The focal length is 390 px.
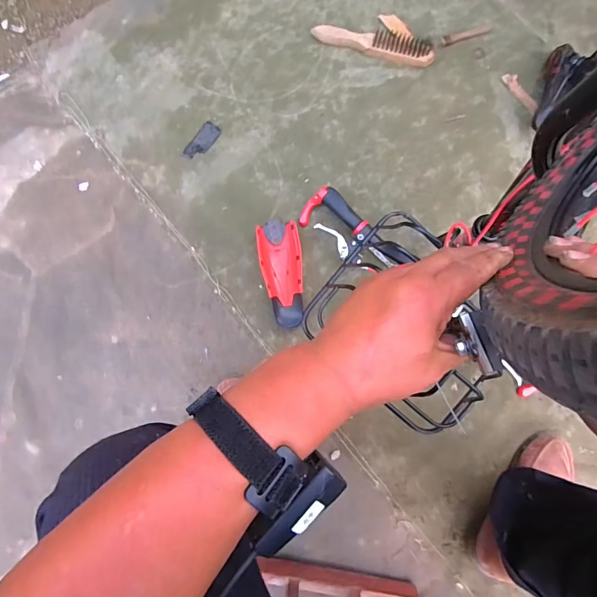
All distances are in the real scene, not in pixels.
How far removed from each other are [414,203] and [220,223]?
38.7 centimetres

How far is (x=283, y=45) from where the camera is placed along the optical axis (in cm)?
81.1

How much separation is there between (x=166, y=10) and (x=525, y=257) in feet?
2.97

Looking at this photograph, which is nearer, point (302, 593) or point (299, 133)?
point (302, 593)

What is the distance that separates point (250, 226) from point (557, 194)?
0.53m

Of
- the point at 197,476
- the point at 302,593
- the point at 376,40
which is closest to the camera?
the point at 197,476

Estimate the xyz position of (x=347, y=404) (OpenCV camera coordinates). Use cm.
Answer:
(3.0, 6.5, 24.4)

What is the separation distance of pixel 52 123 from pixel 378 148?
65.8cm

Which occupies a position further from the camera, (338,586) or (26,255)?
(26,255)

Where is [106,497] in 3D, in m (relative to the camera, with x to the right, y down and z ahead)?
(-0.103, 0.107, 0.212)

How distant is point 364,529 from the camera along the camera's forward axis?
700 millimetres

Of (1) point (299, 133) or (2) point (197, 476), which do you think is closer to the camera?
(2) point (197, 476)

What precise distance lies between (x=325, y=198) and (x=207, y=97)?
32.9cm

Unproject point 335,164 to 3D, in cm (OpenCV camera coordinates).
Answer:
(7.5, -27.1, 78.3)

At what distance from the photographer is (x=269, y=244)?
2.453ft

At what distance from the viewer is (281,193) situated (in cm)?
77.6

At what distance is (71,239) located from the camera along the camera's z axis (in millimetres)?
743

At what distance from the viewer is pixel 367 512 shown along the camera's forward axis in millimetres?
705

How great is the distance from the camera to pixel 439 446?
72.9 cm

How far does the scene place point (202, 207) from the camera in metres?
0.76

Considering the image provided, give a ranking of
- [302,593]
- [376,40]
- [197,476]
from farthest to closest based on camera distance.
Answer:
[376,40] → [302,593] → [197,476]

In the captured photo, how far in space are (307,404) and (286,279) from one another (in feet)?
1.72

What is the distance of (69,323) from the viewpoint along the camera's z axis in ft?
2.43
